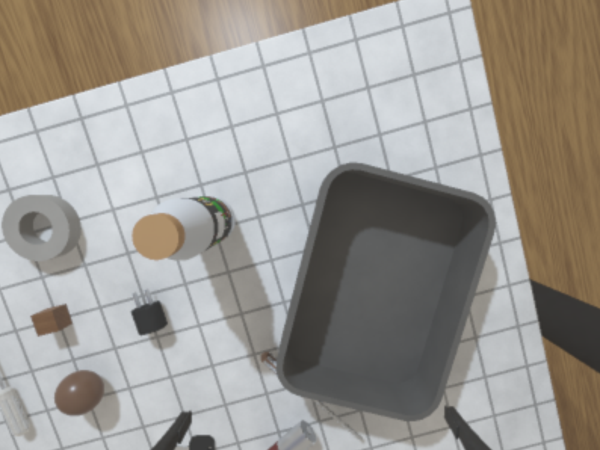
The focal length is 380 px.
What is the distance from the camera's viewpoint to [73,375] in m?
0.38

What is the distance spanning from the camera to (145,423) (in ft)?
1.34

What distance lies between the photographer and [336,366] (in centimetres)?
39.2

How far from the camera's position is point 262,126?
374 mm

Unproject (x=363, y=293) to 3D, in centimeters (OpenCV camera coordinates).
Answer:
(6.7, 7.3, 38.3)

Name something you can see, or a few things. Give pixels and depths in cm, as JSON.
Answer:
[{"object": "block", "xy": [52, 320], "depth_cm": 37.8}, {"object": "key", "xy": [200, 447], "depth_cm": 40.5}, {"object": "bottle", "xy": [183, 228], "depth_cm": 25.9}, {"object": "ball", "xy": [79, 393], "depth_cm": 36.7}, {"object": "bin", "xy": [383, 292], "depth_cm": 38.2}, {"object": "plug", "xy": [148, 314], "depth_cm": 37.1}]

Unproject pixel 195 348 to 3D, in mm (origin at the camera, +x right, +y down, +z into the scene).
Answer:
(-108, 132, 398)

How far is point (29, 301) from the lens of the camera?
40.0 centimetres

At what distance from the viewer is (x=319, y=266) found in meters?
0.38

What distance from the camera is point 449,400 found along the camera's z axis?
1.292ft

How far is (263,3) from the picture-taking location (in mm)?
1084
